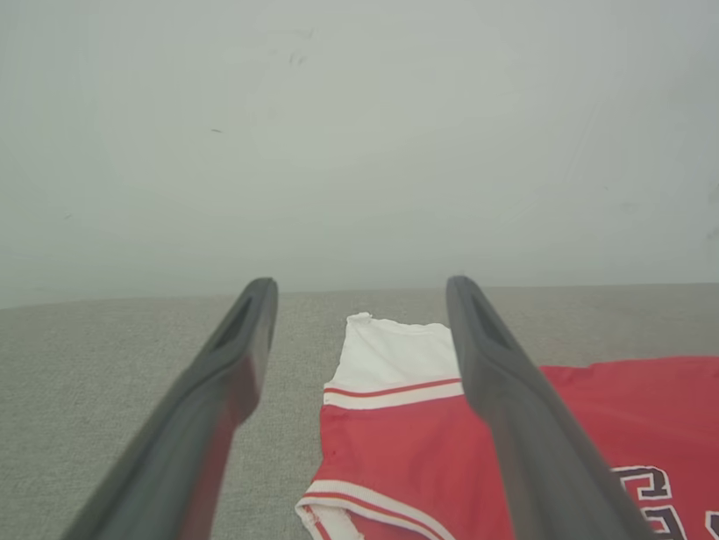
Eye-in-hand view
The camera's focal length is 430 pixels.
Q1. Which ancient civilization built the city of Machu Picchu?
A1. Machu Picchu was built by the Inca.

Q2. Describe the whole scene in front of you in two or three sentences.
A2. A red garment with white parts, striped trim and some lettering lies on a grey fabric-like surface. Behind it is a plain pale wall with a few faint marks. Two grey gripper fingers reach into the view from the bottom.

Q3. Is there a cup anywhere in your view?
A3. No, there isn't.

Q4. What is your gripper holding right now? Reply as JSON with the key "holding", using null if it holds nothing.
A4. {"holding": null}

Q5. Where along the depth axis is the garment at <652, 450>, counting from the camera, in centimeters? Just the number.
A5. 28.3

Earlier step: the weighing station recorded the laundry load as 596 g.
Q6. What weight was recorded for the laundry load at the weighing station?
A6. 596 g

